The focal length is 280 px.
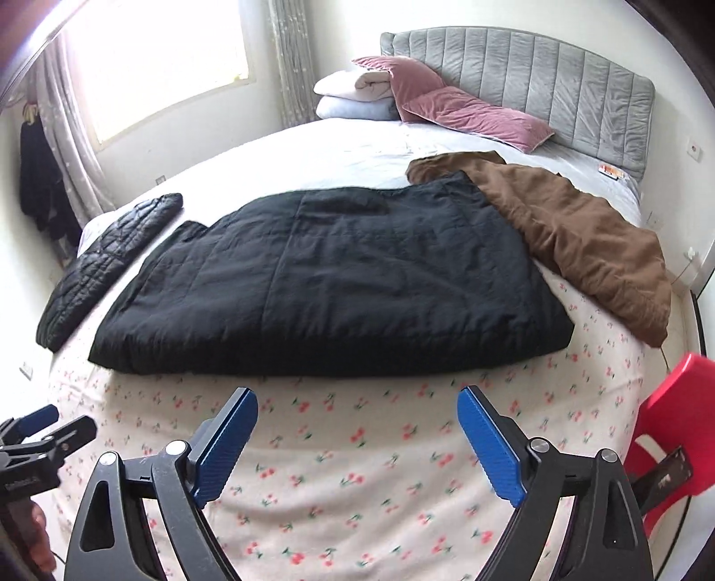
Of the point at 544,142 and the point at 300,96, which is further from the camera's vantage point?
the point at 300,96

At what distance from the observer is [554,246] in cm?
35.3

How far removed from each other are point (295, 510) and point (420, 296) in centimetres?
24.0

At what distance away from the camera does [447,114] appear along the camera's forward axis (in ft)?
3.41

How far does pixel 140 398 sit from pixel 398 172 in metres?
0.73

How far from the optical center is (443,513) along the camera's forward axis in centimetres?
17.8

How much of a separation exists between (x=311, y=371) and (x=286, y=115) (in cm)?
262.5

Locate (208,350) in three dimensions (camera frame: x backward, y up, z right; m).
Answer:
(-0.248, -0.038, -0.151)

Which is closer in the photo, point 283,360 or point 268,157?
point 283,360

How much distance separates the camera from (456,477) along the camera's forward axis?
198 mm

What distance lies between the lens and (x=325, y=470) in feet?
0.70

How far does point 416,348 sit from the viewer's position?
0.795 ft

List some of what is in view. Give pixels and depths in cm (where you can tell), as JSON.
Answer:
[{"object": "grey headboard", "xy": [559, 85]}, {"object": "red chair", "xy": [670, 402]}, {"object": "brown fleece garment", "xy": [577, 233], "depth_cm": 34.4}]

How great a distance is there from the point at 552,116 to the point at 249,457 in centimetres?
171.4

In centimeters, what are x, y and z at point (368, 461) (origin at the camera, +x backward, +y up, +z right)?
(-21.7, -13.1, 0.9)

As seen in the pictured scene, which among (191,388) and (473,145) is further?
(473,145)

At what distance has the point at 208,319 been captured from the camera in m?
0.26

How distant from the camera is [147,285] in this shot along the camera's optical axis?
1.114ft
